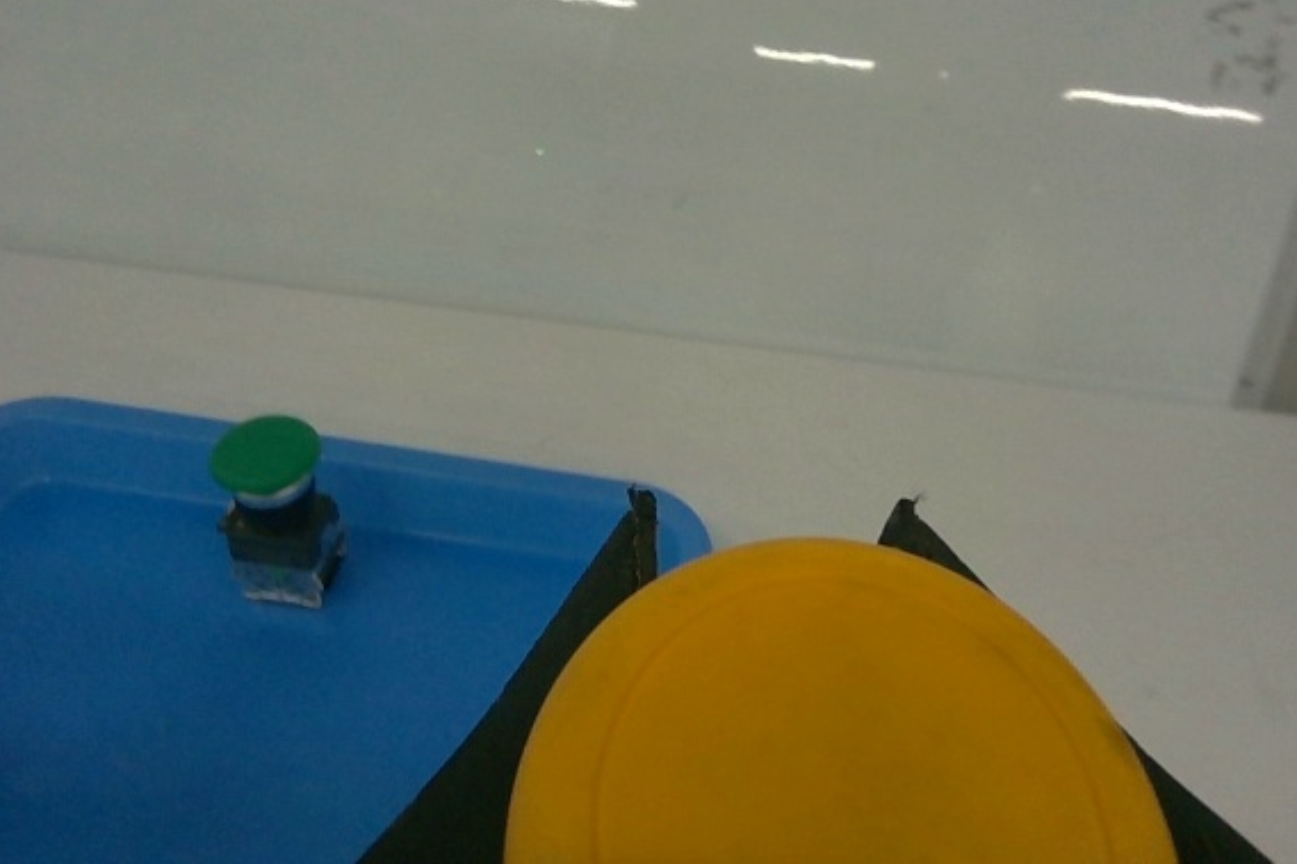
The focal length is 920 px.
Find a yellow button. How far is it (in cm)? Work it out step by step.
Location: (833, 719)
Opposite edges: (548, 702), (1102, 702)
Apparent span = 1102 - 548 = 554 px
Real span: about 4.1 cm
Depth = focal length * real span / apparent span = 920 * 4.1 / 554 = 6.8 cm
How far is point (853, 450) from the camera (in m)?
0.48
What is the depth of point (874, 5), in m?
0.49
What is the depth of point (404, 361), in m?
0.50
